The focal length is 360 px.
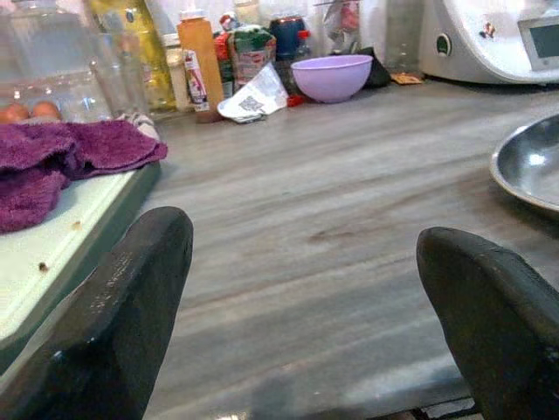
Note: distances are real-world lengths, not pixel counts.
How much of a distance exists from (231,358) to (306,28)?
0.66 m

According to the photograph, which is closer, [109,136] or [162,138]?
[109,136]

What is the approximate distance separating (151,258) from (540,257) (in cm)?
22.1

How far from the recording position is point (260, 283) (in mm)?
211

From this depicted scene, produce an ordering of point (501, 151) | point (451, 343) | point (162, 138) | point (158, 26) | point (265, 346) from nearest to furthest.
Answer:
point (451, 343), point (265, 346), point (501, 151), point (162, 138), point (158, 26)

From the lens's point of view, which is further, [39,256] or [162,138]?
[162,138]

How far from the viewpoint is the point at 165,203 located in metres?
0.32

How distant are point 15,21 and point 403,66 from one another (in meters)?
0.71

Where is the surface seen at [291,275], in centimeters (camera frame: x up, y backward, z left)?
(-4.0, -21.4, -0.6)

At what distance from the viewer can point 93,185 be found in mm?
324

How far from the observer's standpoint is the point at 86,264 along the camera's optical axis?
217 mm

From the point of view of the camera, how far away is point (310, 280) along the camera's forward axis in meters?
0.21

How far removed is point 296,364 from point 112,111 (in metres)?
0.53

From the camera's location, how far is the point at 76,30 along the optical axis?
620 mm

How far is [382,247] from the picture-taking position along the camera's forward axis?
22.9cm

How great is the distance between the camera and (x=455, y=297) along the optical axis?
8.4 centimetres

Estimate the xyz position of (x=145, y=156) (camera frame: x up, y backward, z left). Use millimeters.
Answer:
(56, -366, 142)

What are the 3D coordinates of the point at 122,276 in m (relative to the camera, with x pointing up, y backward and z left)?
(-0.013, -0.066, 0.030)

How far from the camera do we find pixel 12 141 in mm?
295

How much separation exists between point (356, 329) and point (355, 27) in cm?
66.4

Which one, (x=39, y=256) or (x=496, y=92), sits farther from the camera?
(x=496, y=92)

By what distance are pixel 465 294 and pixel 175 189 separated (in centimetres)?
31.2

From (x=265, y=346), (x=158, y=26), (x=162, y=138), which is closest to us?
(x=265, y=346)
